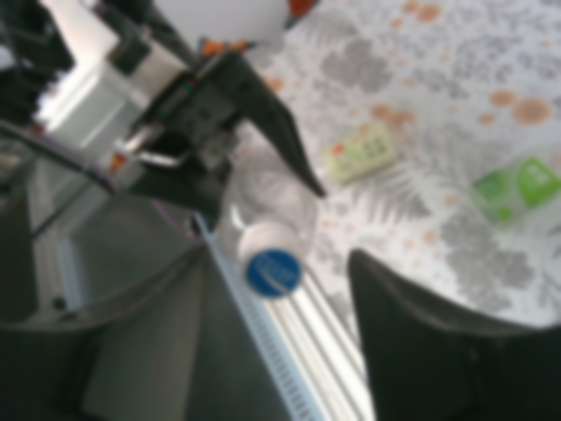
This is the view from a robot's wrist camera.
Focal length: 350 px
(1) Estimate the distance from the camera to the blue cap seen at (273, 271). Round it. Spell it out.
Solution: Fifteen centimetres.
